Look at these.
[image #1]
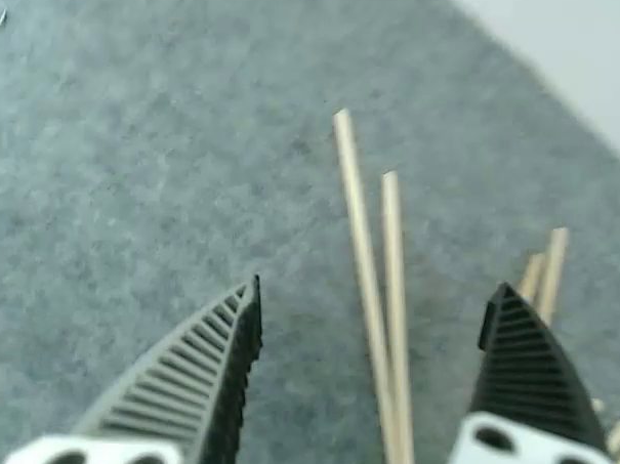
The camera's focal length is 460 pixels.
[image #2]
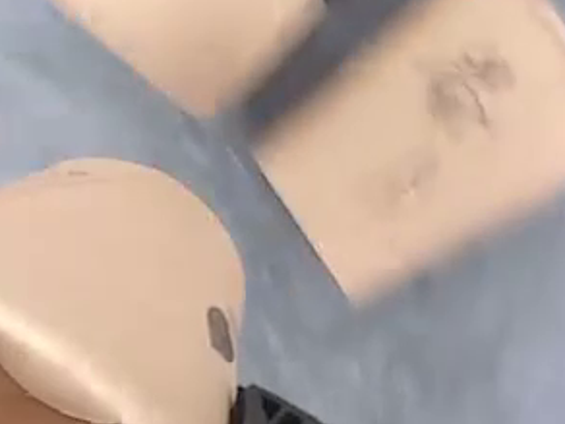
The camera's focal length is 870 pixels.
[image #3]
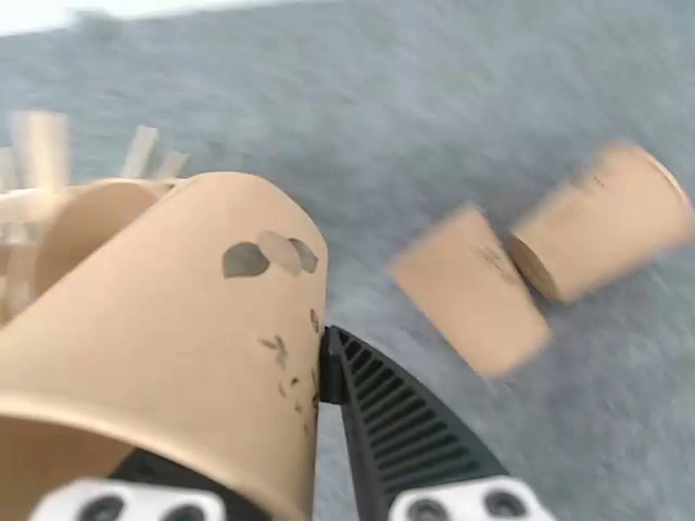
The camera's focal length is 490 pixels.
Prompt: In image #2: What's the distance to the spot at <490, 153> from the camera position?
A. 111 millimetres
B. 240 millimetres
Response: B

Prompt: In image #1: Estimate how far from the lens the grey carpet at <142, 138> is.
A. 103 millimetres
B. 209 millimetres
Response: B

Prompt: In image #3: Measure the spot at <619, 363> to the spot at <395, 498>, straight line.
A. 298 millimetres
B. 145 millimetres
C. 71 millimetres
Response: A

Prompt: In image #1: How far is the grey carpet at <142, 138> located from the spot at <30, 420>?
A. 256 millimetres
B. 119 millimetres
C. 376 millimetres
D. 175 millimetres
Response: B

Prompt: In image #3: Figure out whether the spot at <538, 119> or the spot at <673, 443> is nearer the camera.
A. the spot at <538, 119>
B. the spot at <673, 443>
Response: B

